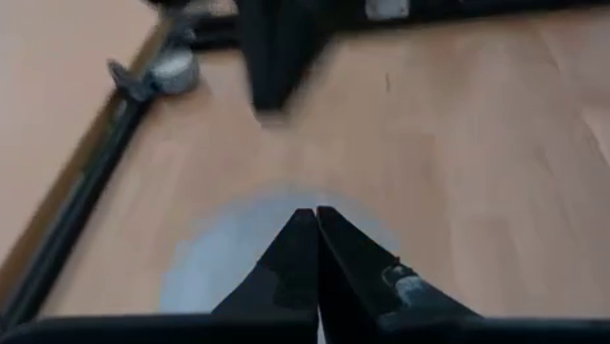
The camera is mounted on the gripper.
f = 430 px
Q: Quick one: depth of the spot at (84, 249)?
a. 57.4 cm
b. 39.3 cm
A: b
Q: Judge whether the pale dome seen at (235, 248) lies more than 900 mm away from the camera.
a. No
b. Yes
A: a
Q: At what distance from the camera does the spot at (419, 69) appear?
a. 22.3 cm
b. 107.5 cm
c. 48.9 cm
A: c
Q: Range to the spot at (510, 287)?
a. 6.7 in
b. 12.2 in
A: b
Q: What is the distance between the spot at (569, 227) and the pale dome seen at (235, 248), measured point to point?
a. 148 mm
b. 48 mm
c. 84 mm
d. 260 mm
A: d
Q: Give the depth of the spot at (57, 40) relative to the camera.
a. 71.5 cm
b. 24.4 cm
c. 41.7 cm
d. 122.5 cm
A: a
